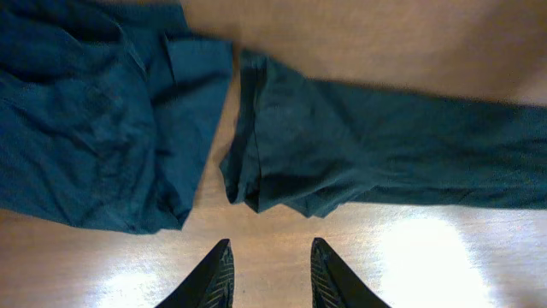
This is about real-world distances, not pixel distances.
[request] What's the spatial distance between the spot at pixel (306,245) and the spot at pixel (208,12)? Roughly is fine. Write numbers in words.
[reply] thirty-two centimetres
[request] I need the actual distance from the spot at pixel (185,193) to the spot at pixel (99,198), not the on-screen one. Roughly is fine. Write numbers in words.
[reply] ten centimetres
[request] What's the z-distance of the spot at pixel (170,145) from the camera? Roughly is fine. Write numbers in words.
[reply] thirty-two centimetres
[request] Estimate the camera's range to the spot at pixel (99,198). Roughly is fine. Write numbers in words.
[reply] thirty-three centimetres
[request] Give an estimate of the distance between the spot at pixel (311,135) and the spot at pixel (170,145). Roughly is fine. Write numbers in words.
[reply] seventeen centimetres
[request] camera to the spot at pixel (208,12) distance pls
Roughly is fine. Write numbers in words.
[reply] thirty-three centimetres
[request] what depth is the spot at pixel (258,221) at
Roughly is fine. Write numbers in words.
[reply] thirty-seven centimetres
